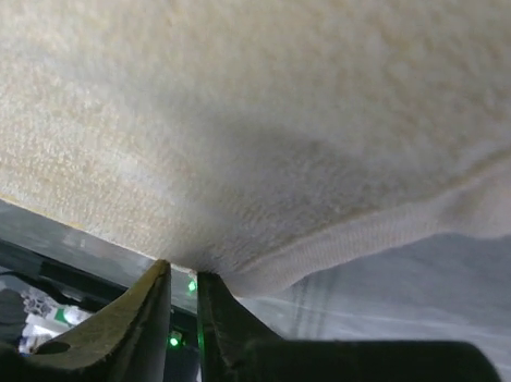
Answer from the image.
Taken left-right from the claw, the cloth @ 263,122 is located 0.016 metres right.
